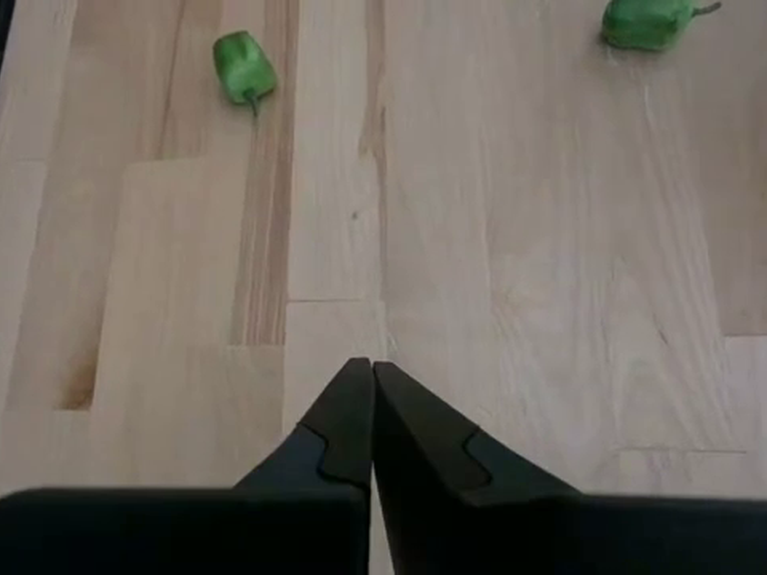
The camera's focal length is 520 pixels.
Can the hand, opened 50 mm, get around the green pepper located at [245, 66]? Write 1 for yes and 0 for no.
1
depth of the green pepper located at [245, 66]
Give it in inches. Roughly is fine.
10
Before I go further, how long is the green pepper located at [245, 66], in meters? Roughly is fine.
0.04
